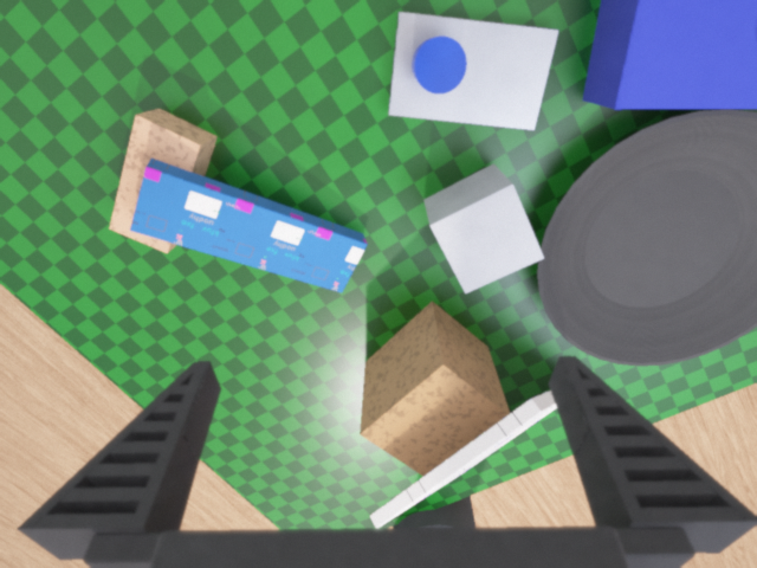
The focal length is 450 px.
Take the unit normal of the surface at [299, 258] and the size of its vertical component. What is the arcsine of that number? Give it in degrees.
75

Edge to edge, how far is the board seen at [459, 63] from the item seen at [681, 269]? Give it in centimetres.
4.0

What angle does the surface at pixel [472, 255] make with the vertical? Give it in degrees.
90

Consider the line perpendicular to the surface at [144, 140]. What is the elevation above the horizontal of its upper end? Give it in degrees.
90

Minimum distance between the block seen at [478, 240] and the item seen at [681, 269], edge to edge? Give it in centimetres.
0.7

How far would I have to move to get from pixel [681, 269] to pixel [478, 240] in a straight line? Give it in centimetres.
17.2

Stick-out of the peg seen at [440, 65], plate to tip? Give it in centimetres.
3.1

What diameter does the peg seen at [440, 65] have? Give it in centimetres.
2.8

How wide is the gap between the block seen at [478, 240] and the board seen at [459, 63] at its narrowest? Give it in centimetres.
2.5

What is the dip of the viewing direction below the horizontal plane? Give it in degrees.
63

